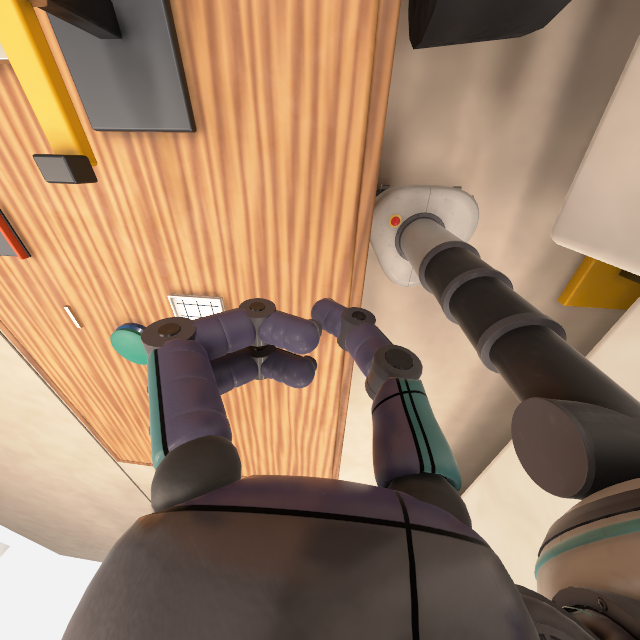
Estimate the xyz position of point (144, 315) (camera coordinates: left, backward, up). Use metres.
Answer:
(0.391, -0.529, 0.010)

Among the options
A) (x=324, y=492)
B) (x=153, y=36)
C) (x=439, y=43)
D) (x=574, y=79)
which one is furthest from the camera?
(x=574, y=79)

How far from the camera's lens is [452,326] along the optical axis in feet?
4.67

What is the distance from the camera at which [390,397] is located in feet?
0.19

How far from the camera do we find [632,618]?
114mm

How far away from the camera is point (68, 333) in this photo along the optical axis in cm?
58.8

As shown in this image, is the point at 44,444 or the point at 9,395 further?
the point at 44,444

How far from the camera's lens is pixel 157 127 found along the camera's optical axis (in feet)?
1.06

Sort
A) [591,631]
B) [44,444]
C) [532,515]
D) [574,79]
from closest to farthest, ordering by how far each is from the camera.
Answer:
[591,631]
[574,79]
[532,515]
[44,444]

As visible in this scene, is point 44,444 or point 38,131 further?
point 44,444

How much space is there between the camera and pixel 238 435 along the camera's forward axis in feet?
2.49

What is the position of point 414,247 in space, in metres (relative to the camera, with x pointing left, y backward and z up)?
(-0.296, -0.744, 0.227)

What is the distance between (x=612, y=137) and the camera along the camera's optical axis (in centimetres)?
58.2

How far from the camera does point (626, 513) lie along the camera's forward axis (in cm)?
15.2

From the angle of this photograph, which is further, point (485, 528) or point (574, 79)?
point (485, 528)

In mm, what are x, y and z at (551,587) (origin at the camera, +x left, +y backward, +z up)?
(-164, -168, -189)

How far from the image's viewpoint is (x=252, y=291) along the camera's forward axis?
0.46 m

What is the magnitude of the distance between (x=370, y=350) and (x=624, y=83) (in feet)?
3.36

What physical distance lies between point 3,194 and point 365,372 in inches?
27.61

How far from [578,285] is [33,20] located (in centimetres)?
178.1

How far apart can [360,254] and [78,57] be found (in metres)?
0.44

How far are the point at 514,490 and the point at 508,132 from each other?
172.8cm

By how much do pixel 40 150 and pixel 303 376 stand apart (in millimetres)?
593
